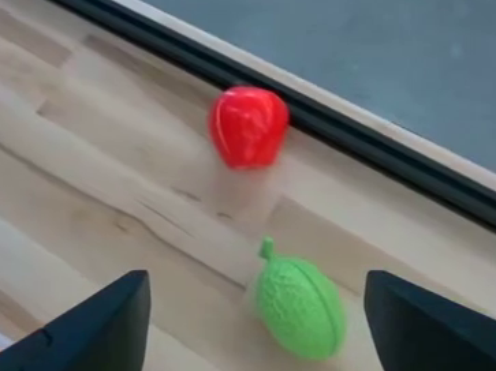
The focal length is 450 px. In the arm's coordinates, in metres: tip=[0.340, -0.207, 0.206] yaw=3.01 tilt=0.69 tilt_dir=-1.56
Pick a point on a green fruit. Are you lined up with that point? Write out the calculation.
Green fruit: at (299, 308)
Spot straight below the gripper: (278, 335)
Error right in the picture ≈ 0.013 m
Error up in the picture ≈ 0.016 m
Picture right, in the arm's axes = (cos(yaw), sin(yaw)) = (cos(3.01), sin(3.01)) = (-0.991, 0.131)
Picture up, in the arm's axes = (-sin(yaw), cos(yaw)) = (-0.131, -0.991)
Move = error right × picture right + error up × picture up = 0.013 × (-0.991, 0.131) + 0.016 × (-0.131, -0.991) = (-0.015, -0.014) m
Goal = tip + move = (0.340, -0.207) + (-0.015, -0.014) = (0.325, -0.221) m
Length of the move = √((-0.015)² + (-0.014)²) = 0.021 m
Lined up (within 0.02 m)? 0.021 ≥ 0.02, so no
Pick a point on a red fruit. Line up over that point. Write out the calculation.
Red fruit: at (246, 126)
Spot straight below the gripper: (278, 335)
Error right in the picture ≈ -0.018 m
Error up in the picture ≈ 0.141 m
Picture right, in the arm's axes = (cos(yaw), sin(yaw)) = (cos(3.01), sin(3.01)) = (-0.991, 0.131)
Picture up, in the arm's axes = (-sin(yaw), cos(yaw)) = (-0.131, -0.991)
Move = error right × picture right + error up × picture up = -0.018 × (-0.991, 0.131) + 0.141 × (-0.131, -0.991) = (-0.001, -0.142) m
Goal = tip + move = (0.340, -0.207) + (-0.001, -0.142) = (0.339, -0.349) m
Length of the move = √((-0.001)² + (-0.142)²) = 0.142 m
Lined up already (within 0.02 m)? 0.142 ≥ 0.02, so no
